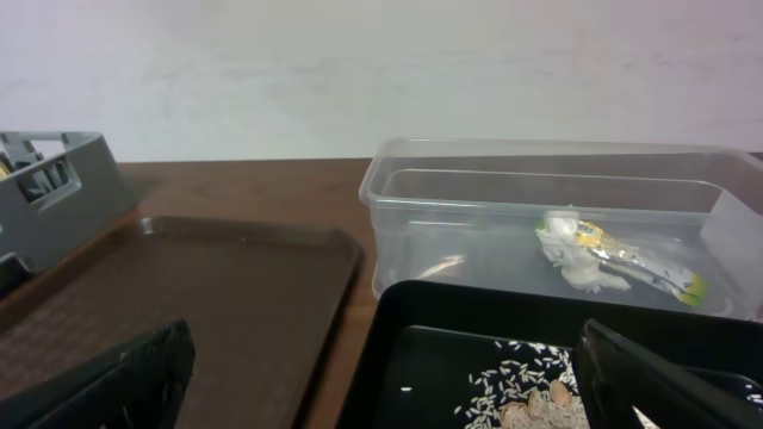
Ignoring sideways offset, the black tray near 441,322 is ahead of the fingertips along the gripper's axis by 17.2 centimetres.
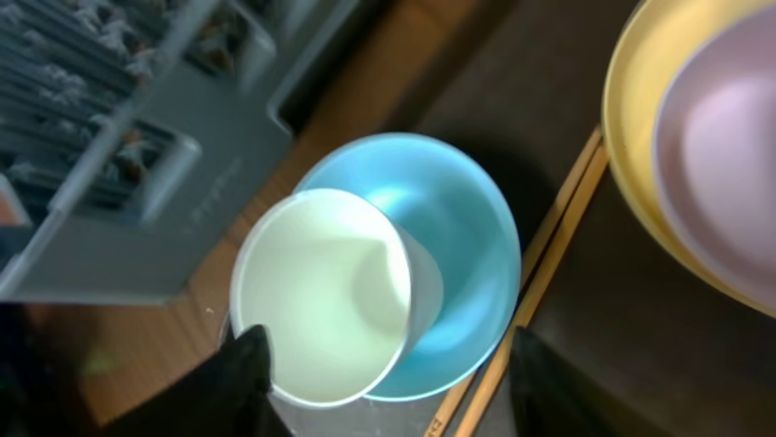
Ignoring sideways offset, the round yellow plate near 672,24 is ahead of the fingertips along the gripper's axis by 13.7 centimetres.
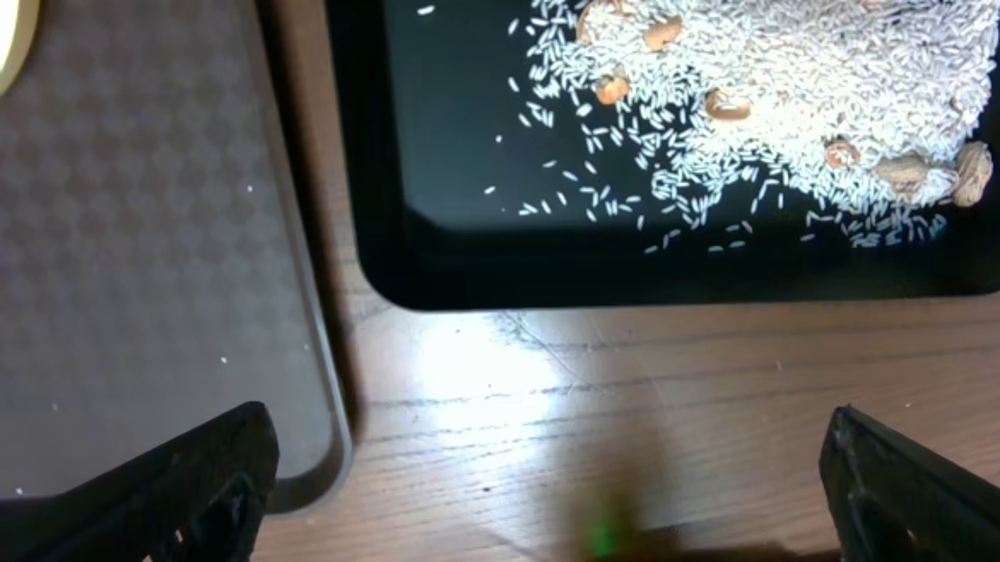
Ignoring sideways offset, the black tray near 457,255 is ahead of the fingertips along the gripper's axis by 16.2 centimetres.
